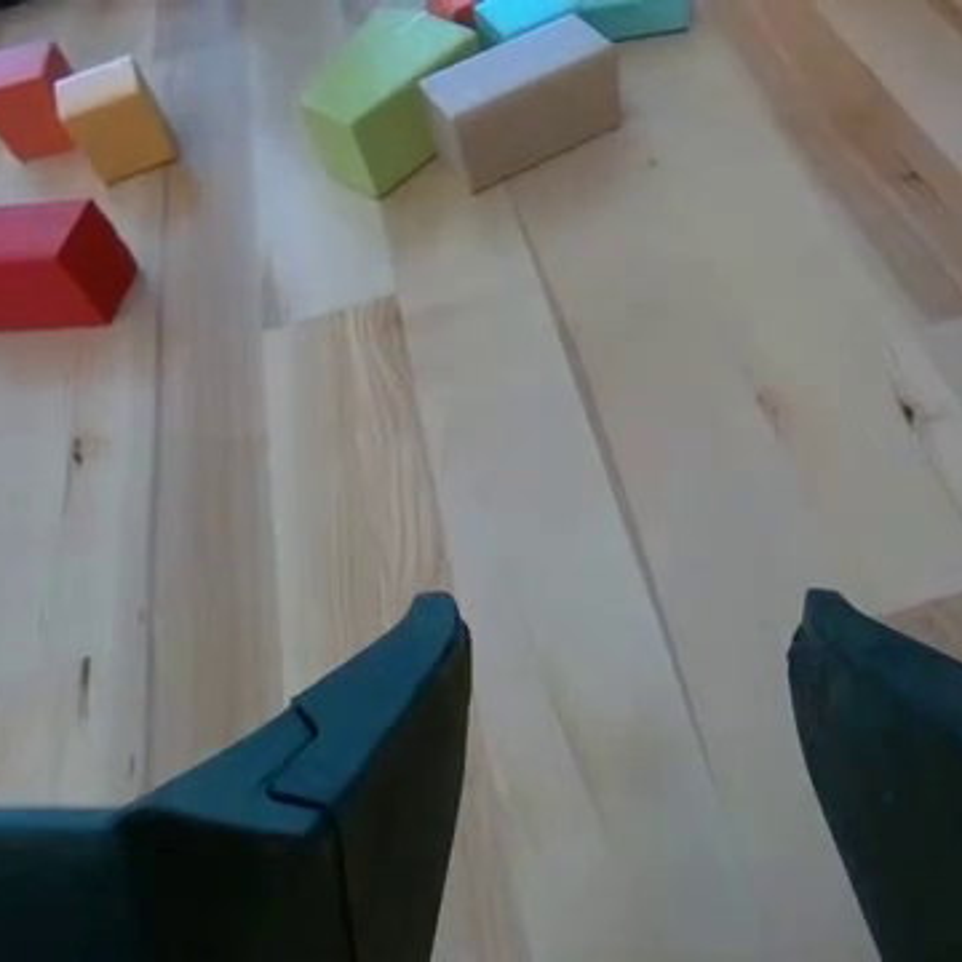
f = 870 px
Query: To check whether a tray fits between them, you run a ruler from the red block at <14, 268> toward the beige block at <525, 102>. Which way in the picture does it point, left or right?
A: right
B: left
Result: A
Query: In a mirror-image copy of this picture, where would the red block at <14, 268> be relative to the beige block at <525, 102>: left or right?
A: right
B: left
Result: A
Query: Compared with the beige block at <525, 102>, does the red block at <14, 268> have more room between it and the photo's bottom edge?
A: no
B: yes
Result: A
